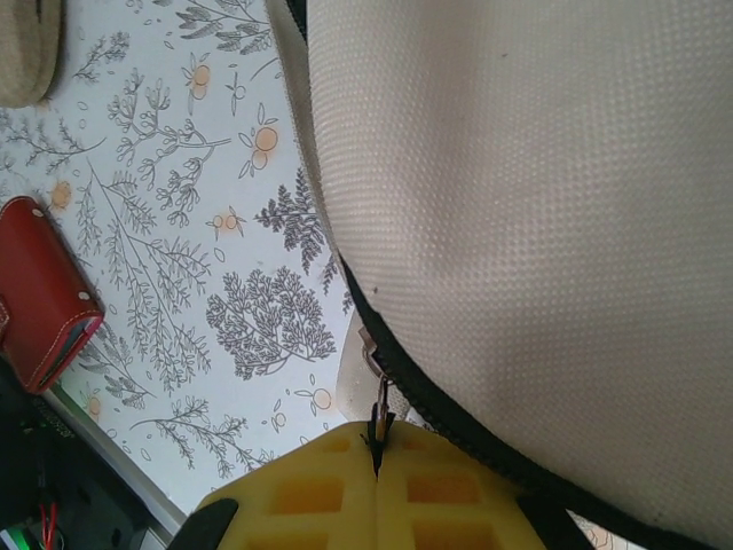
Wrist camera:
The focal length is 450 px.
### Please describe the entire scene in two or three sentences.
A large off-white woven fabric item with a black zipper fills the right side of the view, and a yellow gripper with black parts reaches in from the bottom, with its tip at the metal zipper pull. Beneath them is a white surface printed with grey plants and orange fruit or berries. A red case with pale stitching lies at the left, above a dark object in the lower left corner, and part of a beige object is visible in the upper left corner.

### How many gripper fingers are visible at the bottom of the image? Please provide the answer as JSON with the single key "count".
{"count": 2}

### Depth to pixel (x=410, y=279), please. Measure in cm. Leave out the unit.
6.5

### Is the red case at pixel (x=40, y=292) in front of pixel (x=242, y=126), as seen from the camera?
no

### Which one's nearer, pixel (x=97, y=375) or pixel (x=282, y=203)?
pixel (x=282, y=203)

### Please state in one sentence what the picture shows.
The picture shows a yellow gripper at the zipper pull of an off-white fabric item resting on a surface with a botanical print.

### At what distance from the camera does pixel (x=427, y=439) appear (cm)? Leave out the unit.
8.1

